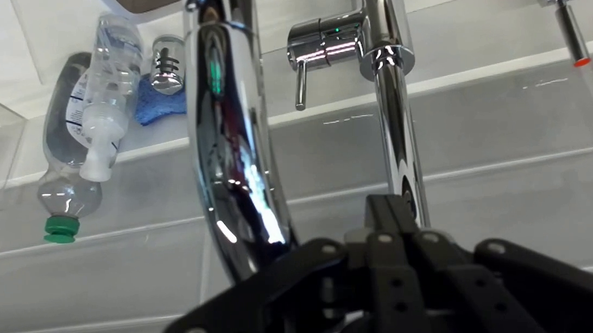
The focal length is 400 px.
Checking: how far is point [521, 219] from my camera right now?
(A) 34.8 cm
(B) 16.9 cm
A
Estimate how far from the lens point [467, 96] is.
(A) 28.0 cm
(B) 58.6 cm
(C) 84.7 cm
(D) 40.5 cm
D
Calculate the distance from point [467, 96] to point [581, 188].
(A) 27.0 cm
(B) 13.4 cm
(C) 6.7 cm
B
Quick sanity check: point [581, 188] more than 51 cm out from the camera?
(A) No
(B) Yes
A
